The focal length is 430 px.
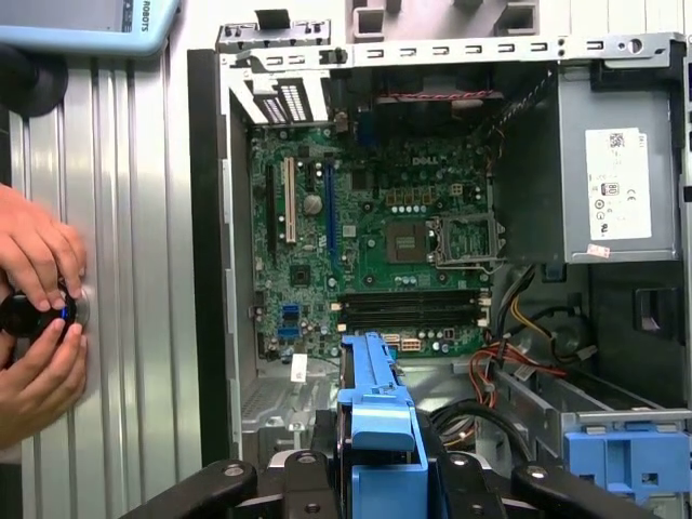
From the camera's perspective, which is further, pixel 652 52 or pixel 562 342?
pixel 562 342

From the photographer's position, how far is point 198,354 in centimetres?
29.1

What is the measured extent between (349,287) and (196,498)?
0.356 meters

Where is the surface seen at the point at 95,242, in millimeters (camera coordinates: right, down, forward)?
(-276, -25, 468)

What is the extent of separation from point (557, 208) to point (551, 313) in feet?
0.598

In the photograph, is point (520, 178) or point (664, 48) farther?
point (520, 178)

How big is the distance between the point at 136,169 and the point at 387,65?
31.5 centimetres

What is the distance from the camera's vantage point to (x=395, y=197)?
44.3 cm

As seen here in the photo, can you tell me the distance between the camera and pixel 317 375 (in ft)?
1.461

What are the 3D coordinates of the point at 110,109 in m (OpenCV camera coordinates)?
(-0.259, -0.171, 0.466)

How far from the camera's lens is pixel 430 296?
1.443 ft

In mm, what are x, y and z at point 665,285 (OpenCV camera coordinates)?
(245, 16, 324)

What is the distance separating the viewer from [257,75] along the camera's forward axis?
0.321 metres

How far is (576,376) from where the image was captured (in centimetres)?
40.4

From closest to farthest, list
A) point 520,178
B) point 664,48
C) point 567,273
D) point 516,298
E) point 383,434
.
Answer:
point 383,434
point 664,48
point 520,178
point 516,298
point 567,273

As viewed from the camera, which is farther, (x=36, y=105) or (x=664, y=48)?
(x=36, y=105)

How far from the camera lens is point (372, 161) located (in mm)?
444

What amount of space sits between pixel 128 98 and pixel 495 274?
44.3 cm

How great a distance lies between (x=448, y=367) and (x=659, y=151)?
10.58 inches

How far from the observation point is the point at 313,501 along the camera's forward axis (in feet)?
0.293

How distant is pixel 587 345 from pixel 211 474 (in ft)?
1.454

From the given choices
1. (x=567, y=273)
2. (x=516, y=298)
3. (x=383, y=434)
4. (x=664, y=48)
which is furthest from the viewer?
(x=567, y=273)

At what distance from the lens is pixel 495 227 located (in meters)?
0.418
